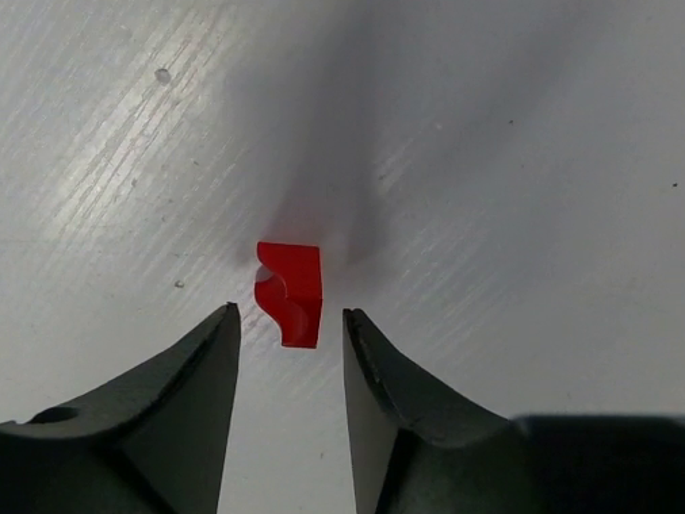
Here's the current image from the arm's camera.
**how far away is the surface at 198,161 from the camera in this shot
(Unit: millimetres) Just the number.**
148

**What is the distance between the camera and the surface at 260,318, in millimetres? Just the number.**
173

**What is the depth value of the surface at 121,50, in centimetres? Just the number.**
13.4

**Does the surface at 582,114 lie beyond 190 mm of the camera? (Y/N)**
N

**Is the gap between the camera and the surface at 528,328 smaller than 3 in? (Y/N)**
N

